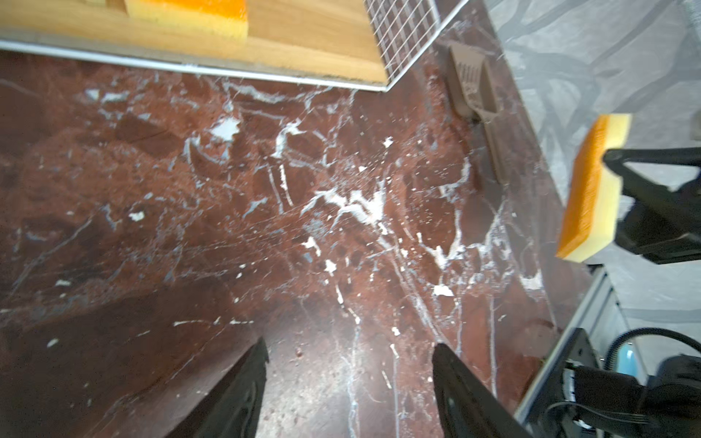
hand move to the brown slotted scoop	0.16 metres right, 0.08 metres up, 0.30 metres forward
